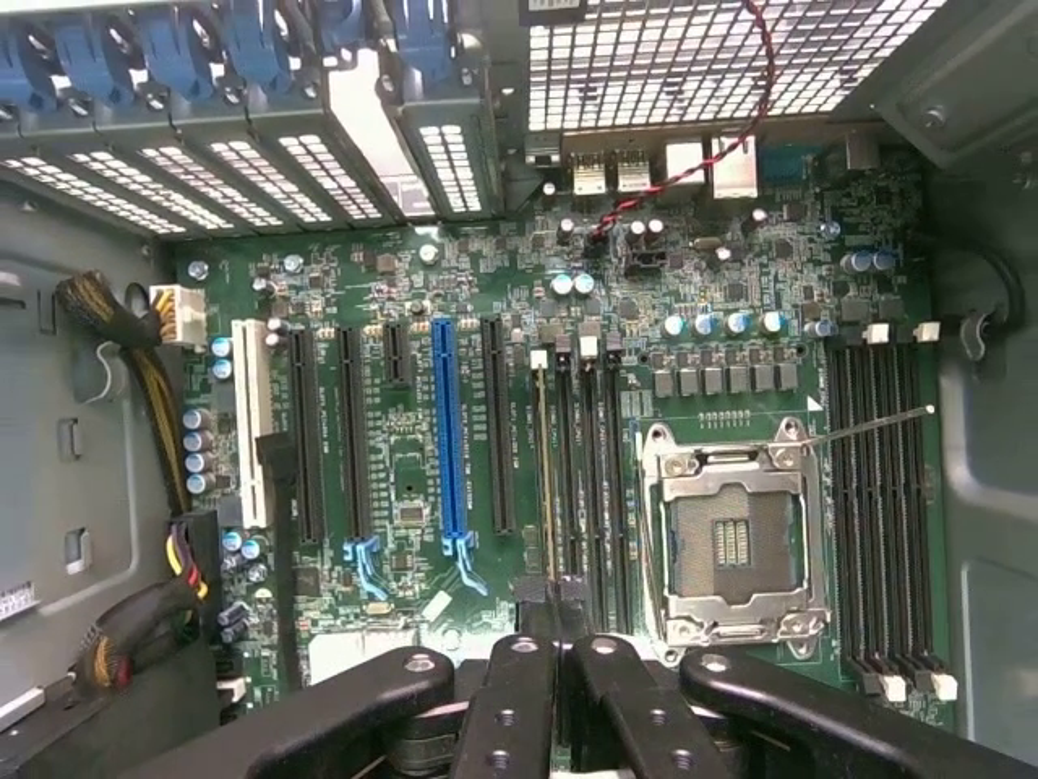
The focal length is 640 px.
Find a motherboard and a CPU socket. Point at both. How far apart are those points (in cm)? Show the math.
Motherboard: pixel (536, 401), depth ≈ 27.4 cm
CPU socket: pixel (733, 510), depth ≈ 27.1 cm
Gap in the image plane ≈ 9.6 cm
Depth gap = 27.4 − 27.1 = 0.3 cm
Straight-line distance = √(gap in the image plane² + depth gap²) = √(9.6² + 0.3²) = 9.6 cm
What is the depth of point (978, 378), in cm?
25.5
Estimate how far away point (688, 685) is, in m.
0.098
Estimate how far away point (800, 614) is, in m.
0.269
